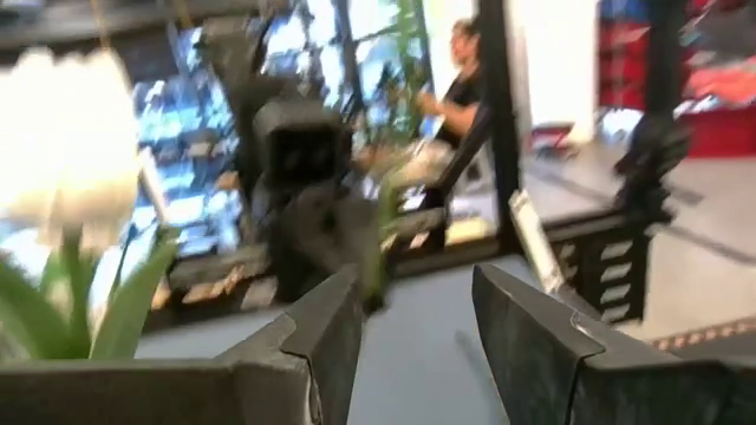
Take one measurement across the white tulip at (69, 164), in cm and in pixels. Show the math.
Physical size ≈ 4.6 cm
Opposite edges: (69, 56), (69, 226)
Size in pixels = 226 - 56 = 170 px
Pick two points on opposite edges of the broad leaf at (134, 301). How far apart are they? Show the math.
Physical size ≈ 1.1 cm
Opposite edges: (115, 294), (149, 307)
Size in pixels = sqrt((149 - 115)^2 + (307 - 294)^2) = 36 px
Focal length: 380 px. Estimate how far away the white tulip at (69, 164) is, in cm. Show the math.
Distance from the camera = focal length * physical size / size in pixels = 380 * 4.6 / 170 = 10.3 cm
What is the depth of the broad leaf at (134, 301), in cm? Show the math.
Distance from the camera = focal length * physical size / size in pixels = 380 * 1.1 / 36 = 11.6 cm
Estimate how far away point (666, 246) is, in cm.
202.1
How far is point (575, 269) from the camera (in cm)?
64.1
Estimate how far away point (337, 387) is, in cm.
7.6
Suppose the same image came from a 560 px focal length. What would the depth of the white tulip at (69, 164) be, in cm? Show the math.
Distance from the camera = focal length * physical size / size in pixels = 560 * 4.6 / 170 = 15.2 cm
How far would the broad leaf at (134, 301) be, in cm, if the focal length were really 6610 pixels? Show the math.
Distance from the camera = focal length * physical size / size in pixels = 6610 * 1.1 / 36 = 202.0 cm
